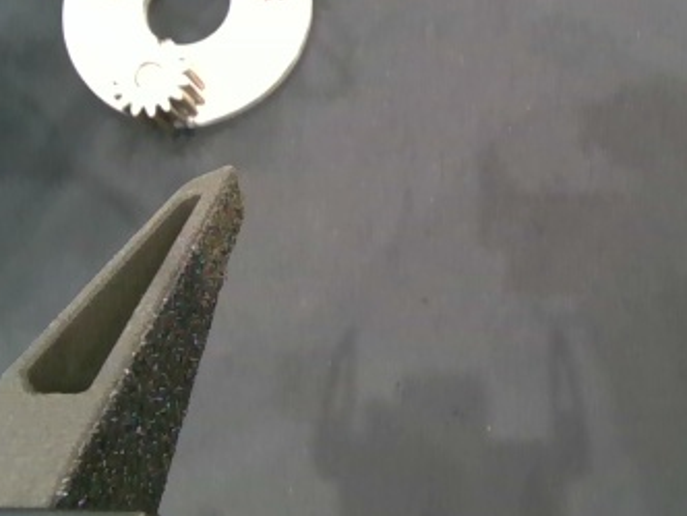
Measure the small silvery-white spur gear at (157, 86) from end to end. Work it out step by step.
Actual size ≈ 4.0 cm
Opposite edges: (139, 65), (186, 120)
Size in pixels = √((186 − 139)² + (120 − 65)²) = 72 px
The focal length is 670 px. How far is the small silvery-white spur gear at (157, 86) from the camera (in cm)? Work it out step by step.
Depth = focal length × actual size / size in pixels = 670 × 4.0 / 72 = 37.2 cm
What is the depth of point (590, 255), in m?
0.349
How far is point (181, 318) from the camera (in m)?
0.098
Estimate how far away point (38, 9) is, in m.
0.380
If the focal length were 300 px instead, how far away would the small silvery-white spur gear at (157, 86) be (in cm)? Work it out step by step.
Depth = focal length × actual size / size in pixels = 300 × 4.0 / 72 = 16.7 cm
